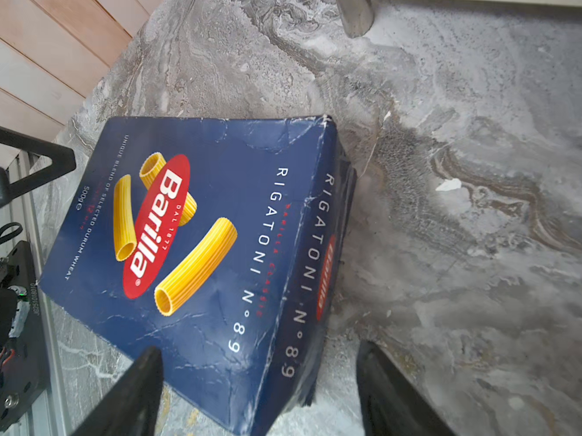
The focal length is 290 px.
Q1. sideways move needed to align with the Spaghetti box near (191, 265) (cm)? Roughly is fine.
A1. Left by 3 centimetres

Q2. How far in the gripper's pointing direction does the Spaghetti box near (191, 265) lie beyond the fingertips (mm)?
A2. 65 millimetres

